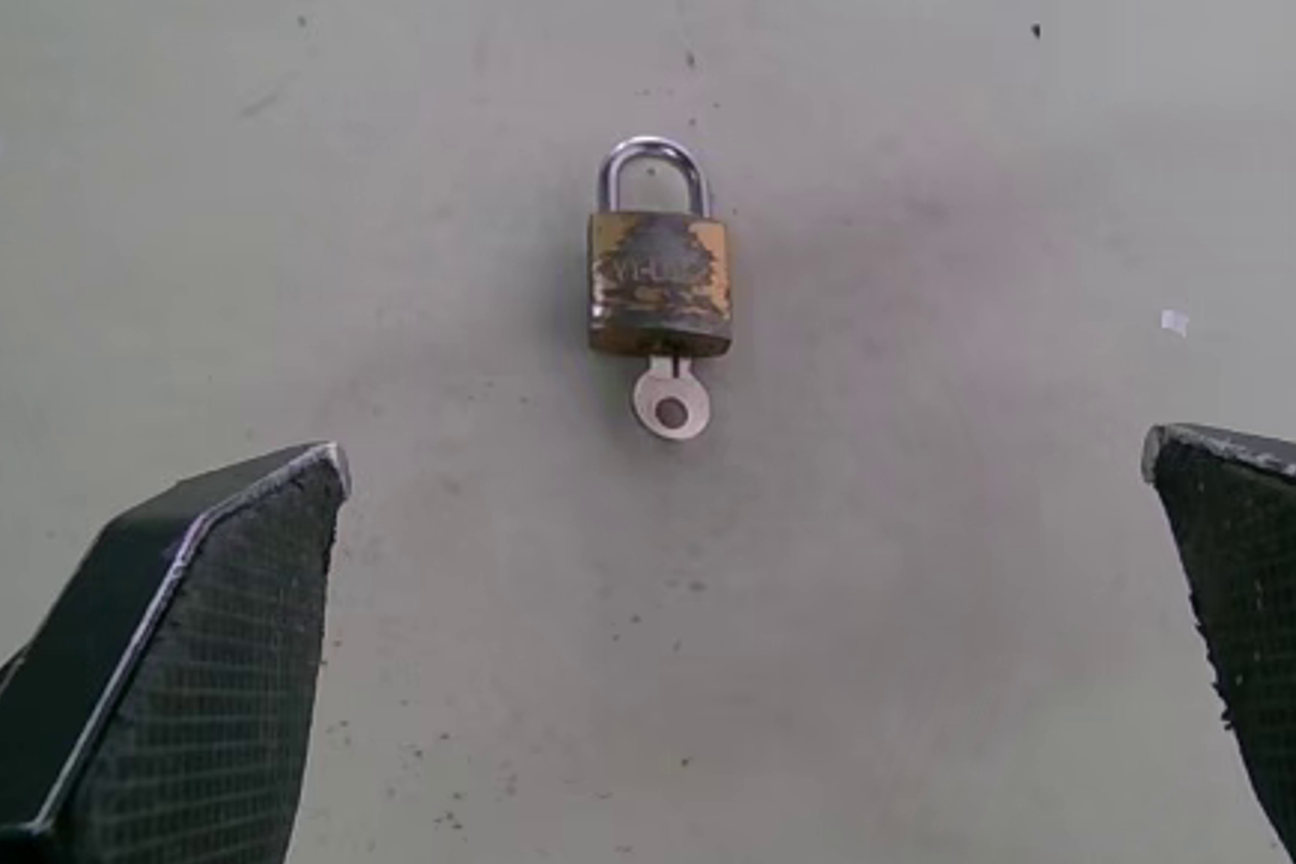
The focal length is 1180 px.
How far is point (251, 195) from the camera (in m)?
0.21
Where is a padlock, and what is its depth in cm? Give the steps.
Position in the image: (662, 260)
Edges: (591, 248), (728, 248)
Span in the image = 728 - 591 = 137 px
True span ≈ 2.4 cm
Distance from the camera = focal length · true span / span in the image = 1180 · 2.4 / 137 = 20.7 cm
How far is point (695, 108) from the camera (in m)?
0.23
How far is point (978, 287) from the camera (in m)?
0.21
